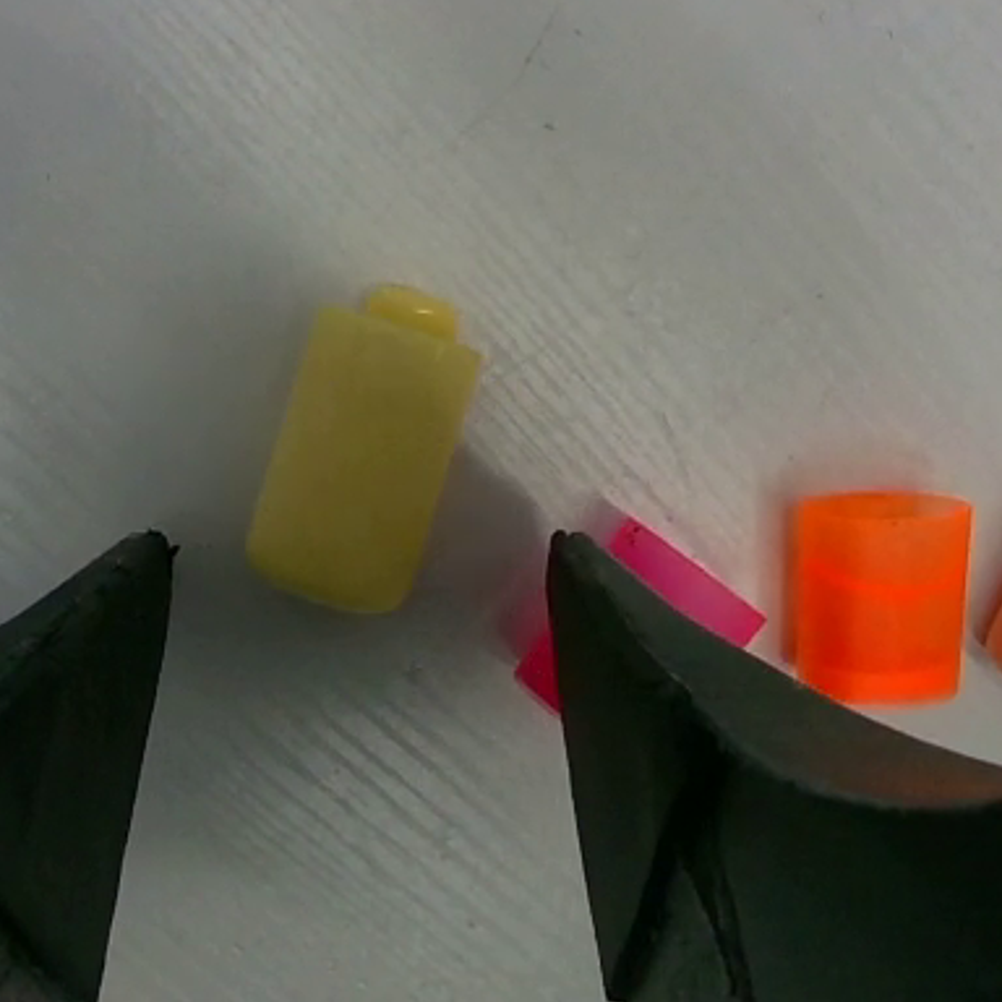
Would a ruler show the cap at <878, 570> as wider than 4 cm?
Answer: No
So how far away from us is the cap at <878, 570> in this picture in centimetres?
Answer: 15.2
